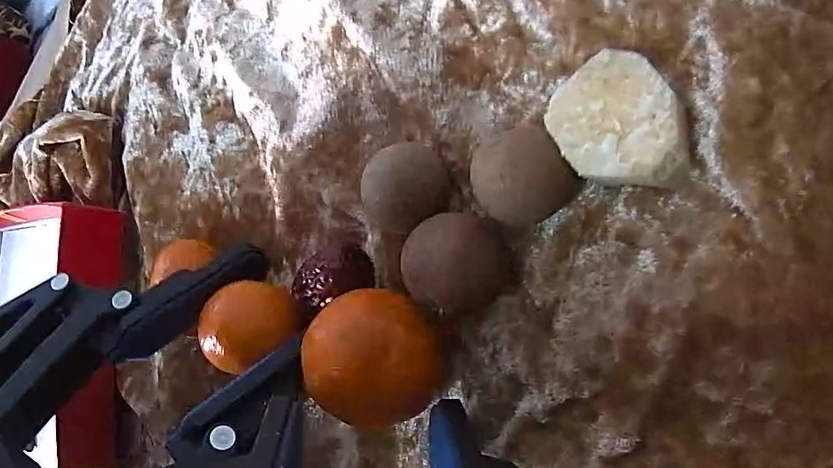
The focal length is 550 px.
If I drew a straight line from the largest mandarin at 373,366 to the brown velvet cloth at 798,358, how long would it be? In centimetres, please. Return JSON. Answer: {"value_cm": 9.0}
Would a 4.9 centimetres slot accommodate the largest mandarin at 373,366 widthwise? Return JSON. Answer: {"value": true}
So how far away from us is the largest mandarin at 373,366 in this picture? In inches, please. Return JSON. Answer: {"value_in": 4.8}
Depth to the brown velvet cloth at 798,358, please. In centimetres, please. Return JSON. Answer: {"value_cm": 7.6}
